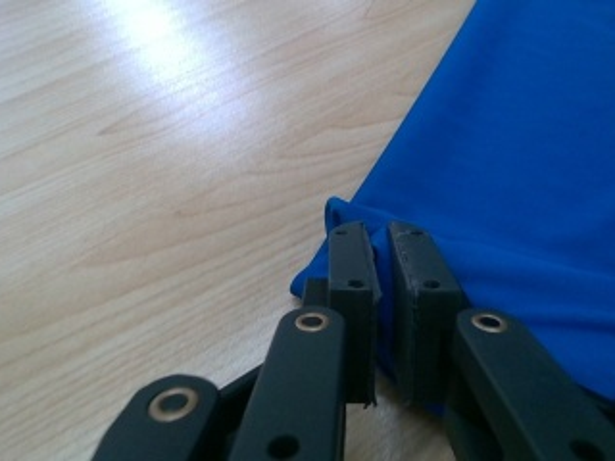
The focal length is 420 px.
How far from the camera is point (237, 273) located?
124mm

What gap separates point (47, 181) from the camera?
0.15 m

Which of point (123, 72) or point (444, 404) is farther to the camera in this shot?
point (123, 72)

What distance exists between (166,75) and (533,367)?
178mm

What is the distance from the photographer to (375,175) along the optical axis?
0.413 ft

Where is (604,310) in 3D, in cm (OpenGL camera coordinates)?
(6.7, -1.8, -8.8)

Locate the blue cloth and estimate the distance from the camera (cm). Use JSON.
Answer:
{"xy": [596, 164], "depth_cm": 12.4}

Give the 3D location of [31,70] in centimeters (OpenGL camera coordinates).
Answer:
(-12.4, 7.2, -19.6)

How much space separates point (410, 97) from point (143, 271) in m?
0.11

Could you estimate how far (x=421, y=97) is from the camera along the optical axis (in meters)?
0.15

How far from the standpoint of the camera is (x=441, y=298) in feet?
0.24

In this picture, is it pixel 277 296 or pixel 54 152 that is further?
pixel 54 152

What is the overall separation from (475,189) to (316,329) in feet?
0.26

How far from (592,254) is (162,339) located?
11.4cm

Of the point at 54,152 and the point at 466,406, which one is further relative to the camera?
the point at 54,152

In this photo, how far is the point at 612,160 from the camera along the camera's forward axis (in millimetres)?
125

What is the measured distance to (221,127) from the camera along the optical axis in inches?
6.30

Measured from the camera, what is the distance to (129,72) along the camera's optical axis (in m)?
0.19
